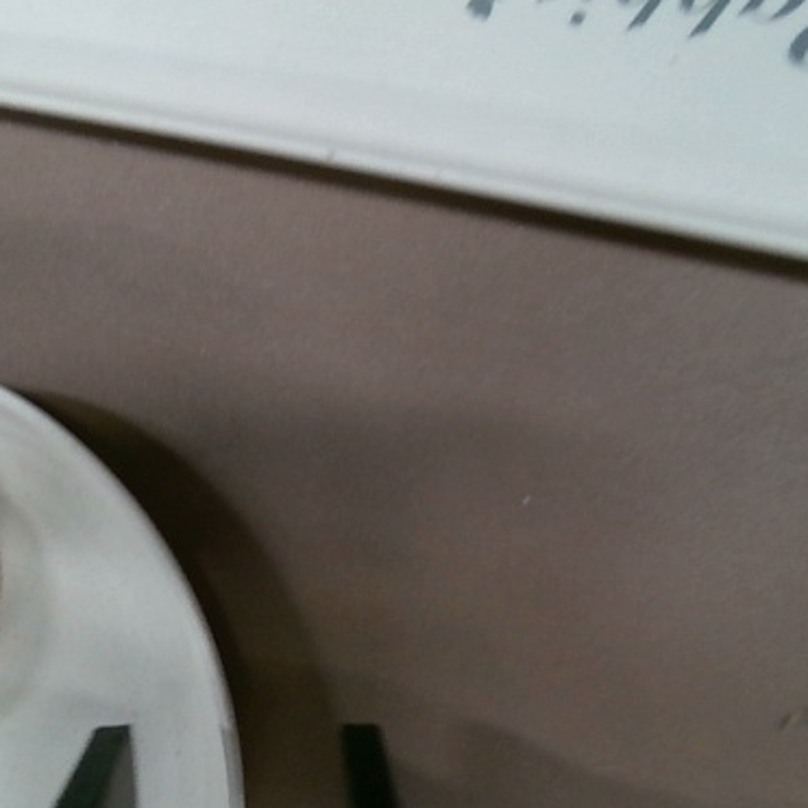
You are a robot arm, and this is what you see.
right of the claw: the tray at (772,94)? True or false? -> true
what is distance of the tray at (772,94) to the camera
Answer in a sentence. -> The z-distance from the camera to the tray at (772,94) is 16 centimetres.
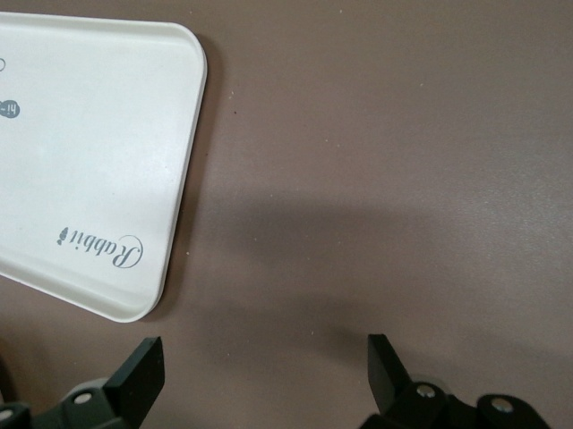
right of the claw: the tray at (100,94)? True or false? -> false
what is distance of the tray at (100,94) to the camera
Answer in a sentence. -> The z-distance from the camera to the tray at (100,94) is 28 centimetres.
